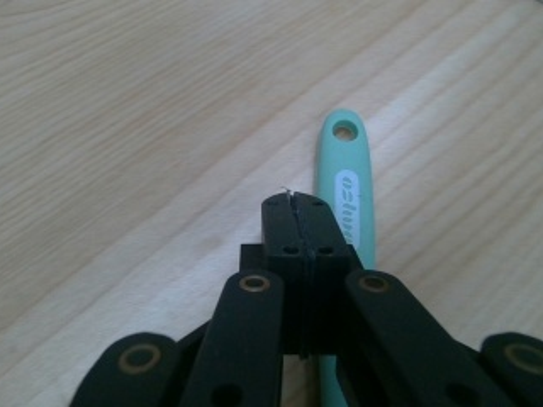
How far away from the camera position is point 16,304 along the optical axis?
107mm

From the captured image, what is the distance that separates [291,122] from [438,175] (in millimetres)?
51

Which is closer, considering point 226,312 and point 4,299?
point 226,312

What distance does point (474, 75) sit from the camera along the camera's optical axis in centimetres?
13.2

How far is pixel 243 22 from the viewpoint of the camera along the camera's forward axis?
0.446 ft

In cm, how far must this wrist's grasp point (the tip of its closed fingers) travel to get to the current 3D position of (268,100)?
4.5

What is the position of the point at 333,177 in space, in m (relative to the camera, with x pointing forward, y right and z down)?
(0.095, 0.016, -0.007)

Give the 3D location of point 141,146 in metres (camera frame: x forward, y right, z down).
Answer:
(0.122, -0.044, -0.019)

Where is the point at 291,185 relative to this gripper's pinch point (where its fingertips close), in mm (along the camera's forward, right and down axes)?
(5, 2, -13)

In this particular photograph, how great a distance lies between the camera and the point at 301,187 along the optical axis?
11.7 centimetres

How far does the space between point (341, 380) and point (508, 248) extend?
72 millimetres

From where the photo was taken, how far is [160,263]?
0.364ft

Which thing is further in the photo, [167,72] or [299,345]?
[167,72]

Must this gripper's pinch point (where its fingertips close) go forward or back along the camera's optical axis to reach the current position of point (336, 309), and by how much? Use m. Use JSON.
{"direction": "back", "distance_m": 0.035}

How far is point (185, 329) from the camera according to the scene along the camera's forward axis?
0.348ft

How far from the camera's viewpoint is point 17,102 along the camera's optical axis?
4.94 inches

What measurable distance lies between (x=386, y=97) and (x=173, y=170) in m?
0.076

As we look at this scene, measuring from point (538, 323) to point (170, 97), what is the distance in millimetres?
134

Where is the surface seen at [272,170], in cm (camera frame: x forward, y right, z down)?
(12.0, 0.0, -1.1)

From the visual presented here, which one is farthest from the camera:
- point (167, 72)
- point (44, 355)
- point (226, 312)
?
point (167, 72)

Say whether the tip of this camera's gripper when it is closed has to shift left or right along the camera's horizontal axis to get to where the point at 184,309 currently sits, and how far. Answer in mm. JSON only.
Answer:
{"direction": "left", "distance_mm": 30}

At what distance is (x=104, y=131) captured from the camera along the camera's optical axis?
12.3 centimetres

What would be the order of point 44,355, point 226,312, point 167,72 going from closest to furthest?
point 226,312
point 44,355
point 167,72

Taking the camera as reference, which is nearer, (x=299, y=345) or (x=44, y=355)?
(x=299, y=345)

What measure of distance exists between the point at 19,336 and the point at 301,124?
10.9 cm

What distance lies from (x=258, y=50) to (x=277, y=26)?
1.2 centimetres

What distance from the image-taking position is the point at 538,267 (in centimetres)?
11.3
